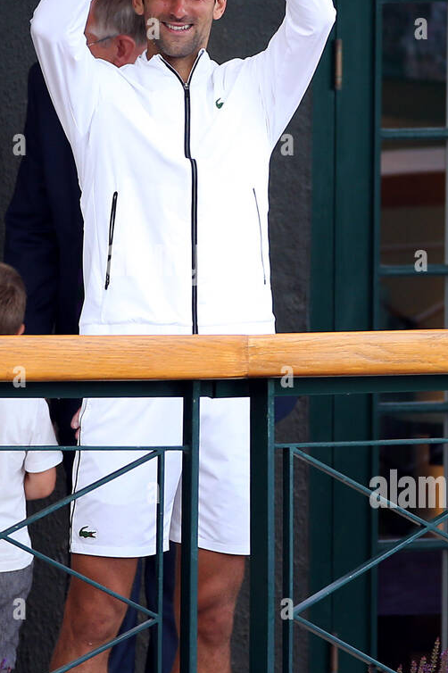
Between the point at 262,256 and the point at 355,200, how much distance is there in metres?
2.21

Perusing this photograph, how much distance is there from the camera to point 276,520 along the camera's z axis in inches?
361

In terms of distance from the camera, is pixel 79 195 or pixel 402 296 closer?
pixel 79 195

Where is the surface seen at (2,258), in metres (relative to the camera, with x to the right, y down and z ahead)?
(-0.59, -0.21, 8.72)

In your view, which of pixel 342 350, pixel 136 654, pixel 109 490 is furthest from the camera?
pixel 136 654

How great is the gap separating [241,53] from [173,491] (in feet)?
8.05

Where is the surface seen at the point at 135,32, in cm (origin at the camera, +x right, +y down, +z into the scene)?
(-21, -71, 765)

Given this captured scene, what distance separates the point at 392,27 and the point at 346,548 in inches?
58.4

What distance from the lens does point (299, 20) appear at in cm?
704

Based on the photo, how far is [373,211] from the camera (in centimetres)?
923

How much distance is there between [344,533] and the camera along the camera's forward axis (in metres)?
9.26

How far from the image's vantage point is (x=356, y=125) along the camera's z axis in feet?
30.2

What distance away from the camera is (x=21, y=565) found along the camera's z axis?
7.50 meters

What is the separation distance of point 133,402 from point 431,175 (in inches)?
114

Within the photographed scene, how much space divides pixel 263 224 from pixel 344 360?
1.90 metres

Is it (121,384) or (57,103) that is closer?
(121,384)

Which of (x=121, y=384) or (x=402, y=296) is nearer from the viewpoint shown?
(x=121, y=384)

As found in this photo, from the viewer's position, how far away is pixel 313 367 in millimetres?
5173

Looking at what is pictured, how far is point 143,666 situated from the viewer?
897 cm

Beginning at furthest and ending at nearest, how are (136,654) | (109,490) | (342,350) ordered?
(136,654), (109,490), (342,350)

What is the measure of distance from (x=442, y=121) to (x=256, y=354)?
4.31m

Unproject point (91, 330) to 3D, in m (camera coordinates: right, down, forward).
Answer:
(-0.28, -0.01, 6.80)

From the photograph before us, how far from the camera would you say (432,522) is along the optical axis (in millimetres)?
5367
